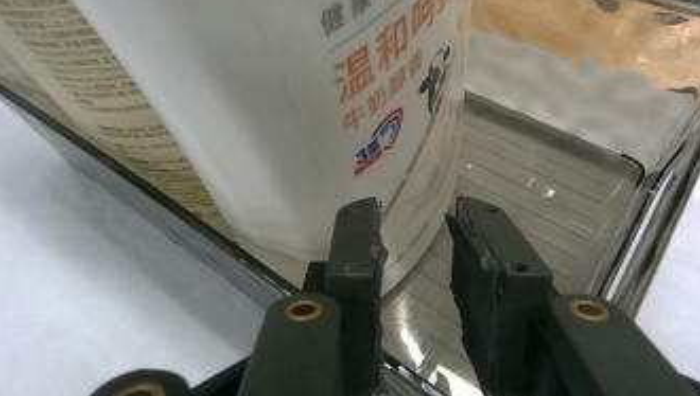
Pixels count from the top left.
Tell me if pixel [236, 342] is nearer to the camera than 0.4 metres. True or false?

true

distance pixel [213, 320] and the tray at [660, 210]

approx. 0.165 metres

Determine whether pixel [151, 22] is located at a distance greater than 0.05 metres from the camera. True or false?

true

